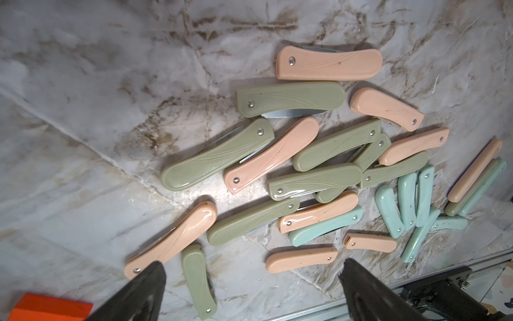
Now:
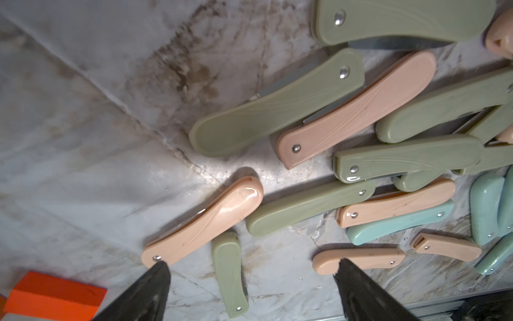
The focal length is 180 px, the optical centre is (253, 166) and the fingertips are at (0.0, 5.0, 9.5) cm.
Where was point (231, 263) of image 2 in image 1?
[197, 269]
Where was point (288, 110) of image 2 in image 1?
[228, 156]
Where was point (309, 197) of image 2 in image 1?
[252, 212]
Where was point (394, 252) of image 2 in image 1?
[329, 250]
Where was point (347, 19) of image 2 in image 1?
[255, 104]
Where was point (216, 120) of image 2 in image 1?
[178, 165]
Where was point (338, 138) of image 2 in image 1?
[264, 171]
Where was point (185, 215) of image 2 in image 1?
[159, 234]
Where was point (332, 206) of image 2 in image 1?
[270, 217]
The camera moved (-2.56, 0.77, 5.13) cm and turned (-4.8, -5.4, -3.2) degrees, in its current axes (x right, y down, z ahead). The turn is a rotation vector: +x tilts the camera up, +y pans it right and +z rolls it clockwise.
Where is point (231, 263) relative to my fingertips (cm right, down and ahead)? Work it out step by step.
Match in image 1: (197, 269)
Lens distortion: small
With the camera's turn undone = (197, 269) rotated by (4.8, 5.4, 3.2) degrees = (212, 245)
Parallax in x = 212 − 231 = -19 px
Pixels from centre = 212 − 253 = -41 px
Depth = (focal length × move right − pixels from centre × move ahead) ÷ parallax = (180 × (-2.56) − (-41) × 5.13) ÷ (-19) = (-460.8 − (-210.33)) ÷ (-19) = -250.47 ÷ (-19) = 13.2 cm
Right of the camera ≈ -1.6 cm
Down from the camera ≈ 6.6 cm
Offset = (right, down, depth) − fingertips = (-1.6, 6.6, 13.2) − (0.0, 5.0, 9.5) = (-1.6, 1.6, 3.7) cm
Between the fingers? no
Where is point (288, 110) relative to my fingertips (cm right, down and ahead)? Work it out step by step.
Match in image 1: (228, 156)
Lens distortion: small
With the camera's turn undone = (228, 156) rotated by (4.8, 5.4, 3.2) degrees = (246, 140)
Parallax in x = 246 − 288 = -42 px
Pixels from centre = 246 − 253 = -7 px
Depth = (focal length × move right − pixels from centre × move ahead) ÷ parallax = (180 × (-2.56) − (-7) × 5.13) ÷ (-42) = (-460.8 − (-35.91)) ÷ (-42) = -424.89 ÷ (-42) = 10.1 cm
Right of the camera = (x − centre x) × depth ÷ focal length = (288 − 253) × 10.1 ÷ 180 = 2.0 cm
Down from the camera = (y − centre y) × depth ÷ focal length = (110 − 166) × 10.1 ÷ 180 = -3.1 cm
Offset = (right, down, depth) − fingertips = (2.0, -3.1, 10.1) − (0.0, 5.0, 9.5) = (2.0, -8.1, 0.6) cm
Between the fingers? no
